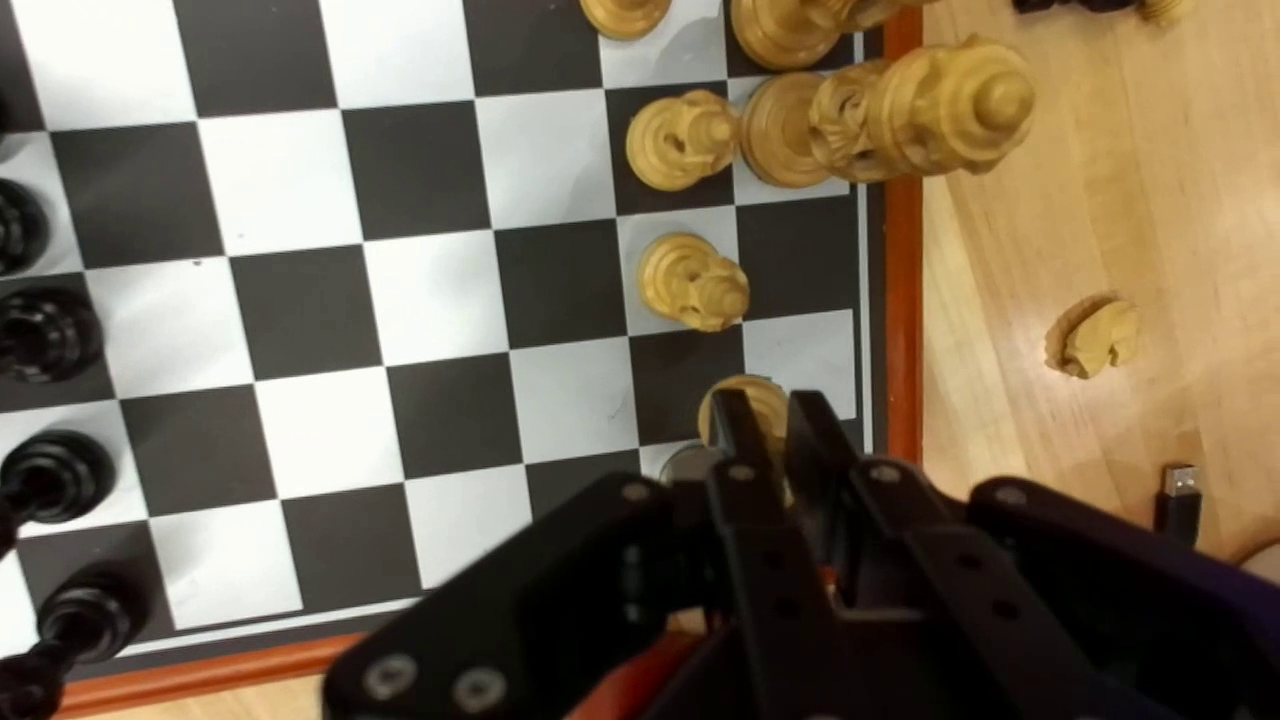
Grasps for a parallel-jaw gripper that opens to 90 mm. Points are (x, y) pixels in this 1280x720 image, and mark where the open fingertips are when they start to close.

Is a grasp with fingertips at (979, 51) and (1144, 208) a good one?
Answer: No

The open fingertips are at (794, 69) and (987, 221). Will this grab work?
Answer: Yes

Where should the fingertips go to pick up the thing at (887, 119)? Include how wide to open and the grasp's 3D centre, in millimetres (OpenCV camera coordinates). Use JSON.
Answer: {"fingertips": [[908, 2], [926, 223]], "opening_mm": 49, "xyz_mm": [63, -56, 167]}

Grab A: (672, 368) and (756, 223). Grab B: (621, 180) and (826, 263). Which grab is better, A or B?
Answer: A

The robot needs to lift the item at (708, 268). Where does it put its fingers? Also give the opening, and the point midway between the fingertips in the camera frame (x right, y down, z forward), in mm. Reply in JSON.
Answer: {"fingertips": [[667, 356], [734, 220]], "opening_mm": 43, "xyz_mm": [17, -21, 209]}

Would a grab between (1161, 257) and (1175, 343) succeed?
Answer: No

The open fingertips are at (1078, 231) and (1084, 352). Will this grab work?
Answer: No

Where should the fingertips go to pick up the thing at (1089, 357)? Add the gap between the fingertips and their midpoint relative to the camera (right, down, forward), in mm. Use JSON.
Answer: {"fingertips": [[1084, 281], [1103, 388]], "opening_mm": 48, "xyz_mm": [184, -10, 298]}

